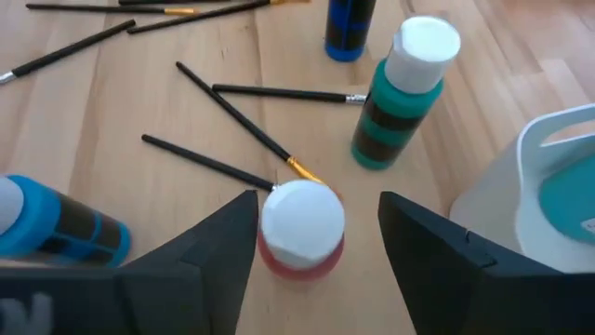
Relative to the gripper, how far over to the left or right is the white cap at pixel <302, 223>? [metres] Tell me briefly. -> Something like 0.008 meters left.
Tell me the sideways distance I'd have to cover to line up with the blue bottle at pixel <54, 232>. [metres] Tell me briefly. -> Just about 0.115 meters left.
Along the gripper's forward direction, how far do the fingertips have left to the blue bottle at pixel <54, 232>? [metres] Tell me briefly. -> 0.015 meters along the approach axis.
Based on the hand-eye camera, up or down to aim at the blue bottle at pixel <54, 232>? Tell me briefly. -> I'd say down.
